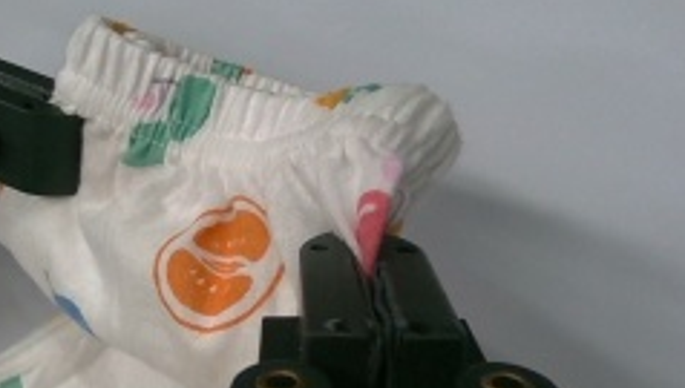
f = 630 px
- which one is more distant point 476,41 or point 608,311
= point 476,41
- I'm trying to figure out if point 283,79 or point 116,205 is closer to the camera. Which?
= point 116,205
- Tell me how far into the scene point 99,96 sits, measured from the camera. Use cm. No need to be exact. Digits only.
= 14
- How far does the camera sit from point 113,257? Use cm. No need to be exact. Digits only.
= 14
